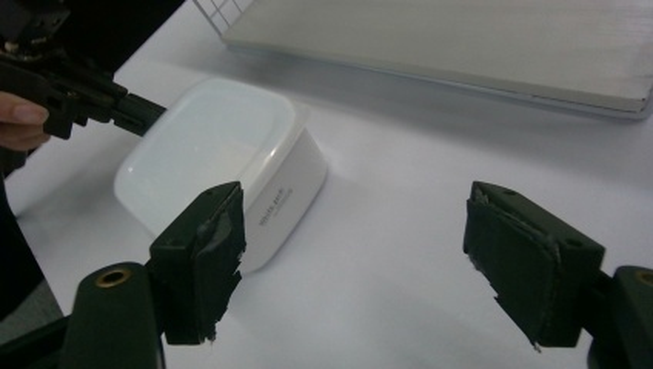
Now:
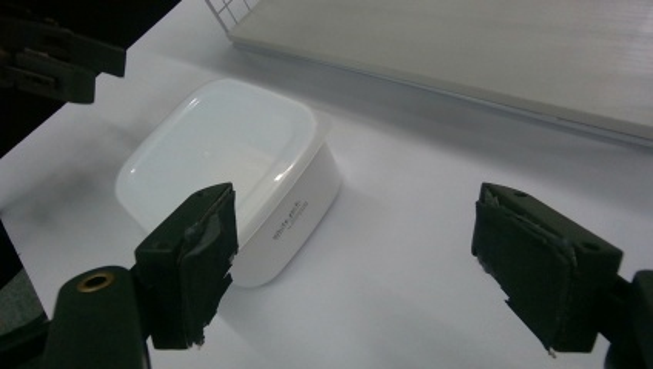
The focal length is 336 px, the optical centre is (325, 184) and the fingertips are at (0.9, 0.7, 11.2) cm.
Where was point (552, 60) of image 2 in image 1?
[526, 40]
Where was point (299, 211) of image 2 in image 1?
[284, 198]
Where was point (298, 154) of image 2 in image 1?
[277, 143]
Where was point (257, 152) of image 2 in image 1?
[243, 145]
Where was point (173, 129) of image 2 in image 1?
[166, 129]
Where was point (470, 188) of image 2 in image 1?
[452, 171]
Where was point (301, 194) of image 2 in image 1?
[284, 181]
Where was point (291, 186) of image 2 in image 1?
[273, 174]
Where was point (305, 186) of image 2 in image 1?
[288, 173]
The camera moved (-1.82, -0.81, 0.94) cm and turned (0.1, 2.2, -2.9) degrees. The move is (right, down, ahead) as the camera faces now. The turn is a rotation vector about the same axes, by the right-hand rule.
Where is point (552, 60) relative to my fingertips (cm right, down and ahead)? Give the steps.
In image 1: (526, 40)
Lens distortion: small
Without the rotation = (526, 40) rotated by (-0.1, -2.2, 2.9) degrees = (516, 54)
Disparity in x = 516 − 552 = -36 px
Pixels from centre = 516 − 325 = 191 px
Depth = (focal length × move right − pixels from centre × move ahead) / disparity = (336 × (-1.82) − 191 × 0.94) / (-36) = (-611.52 − 179.54) / (-36) = -791.06 / (-36) = 22.0 cm
Right of the camera ≈ 15.0 cm
Down from the camera ≈ -8.2 cm
From the fingertips = (right, down, depth) − fingertips = (15.0, -8.2, 22.0) − (0.9, 0.7, 11.2) = (14.1, -8.9, 10.8) cm
Would closing now pinch that exact spot? no
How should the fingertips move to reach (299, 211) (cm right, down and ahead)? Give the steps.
In image 1: (284, 198)
Lens distortion: small
Without the rotation = (284, 198) rotated by (-0.1, -2.2, 2.9) degrees = (270, 196)
Disparity in x = 270 − 299 = -29 px
Pixels from centre = 270 − 325 = -55 px
Depth = (focal length × move right − pixels from centre × move ahead) / disparity = (336 × (-1.82) − (-55) × 0.94) / (-29) = (-611.52 − (-51.7)) / (-29) = -559.82 / (-29) = 19.3 cm
Right of the camera = (x − centre x) × depth / focal length = (299 − 325) × 19.3 / 336 = -1.5 cm
Down from the camera = (y − centre y) × depth / focal length = (211 − 184) × 19.3 / 336 = 1.6 cm
From the fingertips = (right, down, depth) − fingertips = (-1.5, 1.6, 19.3) − (0.9, 0.7, 11.2) = (-2.4, 0.9, 8.1) cm
Would closing now pinch that exact spot? no
